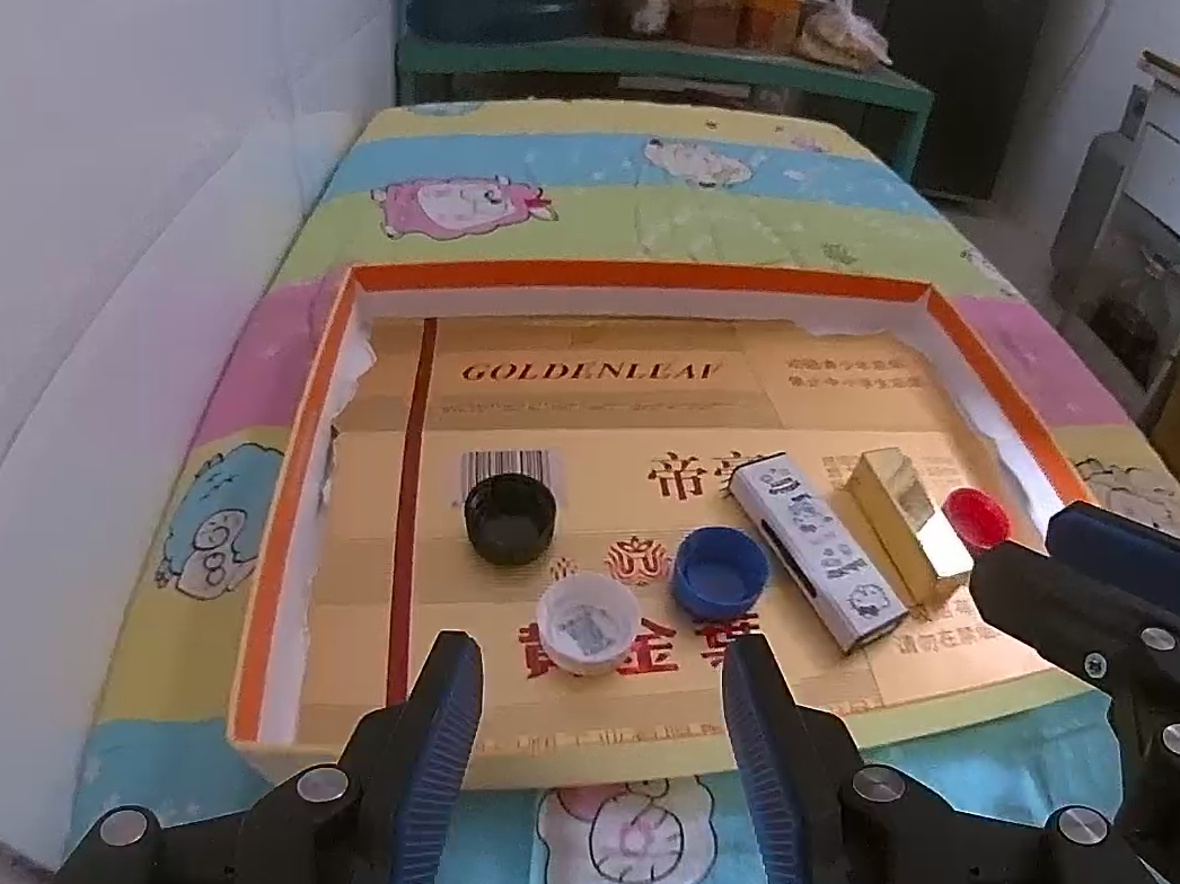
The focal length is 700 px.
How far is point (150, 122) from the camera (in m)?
0.212
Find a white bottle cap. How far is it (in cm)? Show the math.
Location: (588, 624)
Opposite edges: (535, 623), (640, 623)
Size in the image = 640 - 535 = 105 px
Real size ~ 3.1 cm
Distance = focal length * real size / size in the image = 700 * 3.1 / 105 = 20.7 cm
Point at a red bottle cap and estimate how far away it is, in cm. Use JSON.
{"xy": [977, 513], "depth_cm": 25.0}
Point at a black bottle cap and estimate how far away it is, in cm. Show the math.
Location: (511, 519)
Opposite edges: (464, 520), (555, 520)
Size in the image = 555 - 464 = 91 px
Real size ~ 3.0 cm
Distance = focal length * real size / size in the image = 700 * 3.0 / 91 = 23.1 cm
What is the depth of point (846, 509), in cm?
25.6
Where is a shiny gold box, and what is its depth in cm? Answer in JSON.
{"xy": [909, 528], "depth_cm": 23.3}
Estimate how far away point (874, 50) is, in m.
0.884
